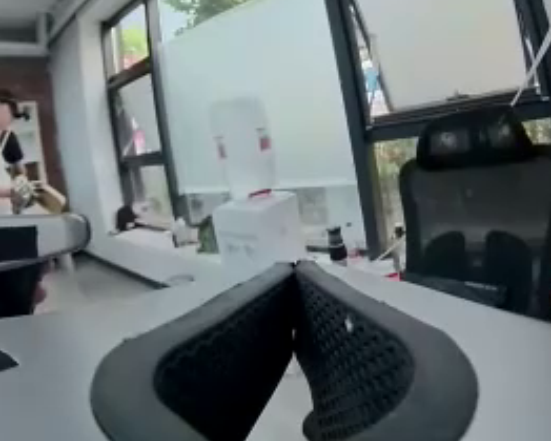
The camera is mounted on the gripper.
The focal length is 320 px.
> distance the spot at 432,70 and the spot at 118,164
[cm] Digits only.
304.7
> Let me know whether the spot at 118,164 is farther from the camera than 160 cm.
Yep
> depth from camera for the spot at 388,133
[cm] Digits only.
142.4
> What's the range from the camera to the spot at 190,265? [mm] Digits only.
2303
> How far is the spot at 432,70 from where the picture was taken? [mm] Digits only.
1362
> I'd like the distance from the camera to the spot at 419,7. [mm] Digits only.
1209
